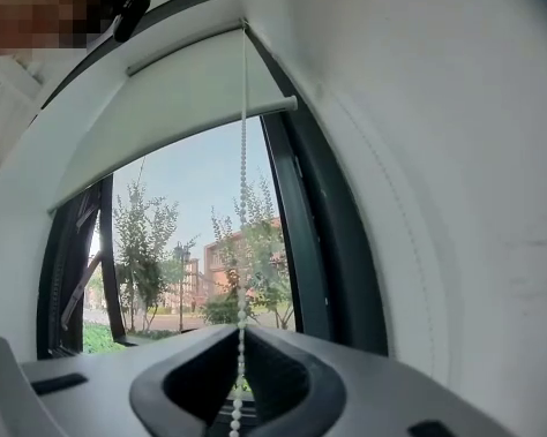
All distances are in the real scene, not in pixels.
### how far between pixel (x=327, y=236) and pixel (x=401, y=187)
about 10.7 centimeters

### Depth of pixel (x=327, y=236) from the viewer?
about 21.4 centimeters

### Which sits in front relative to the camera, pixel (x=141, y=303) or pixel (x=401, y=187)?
pixel (x=401, y=187)

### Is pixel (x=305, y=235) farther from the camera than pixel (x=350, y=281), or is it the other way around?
pixel (x=305, y=235)

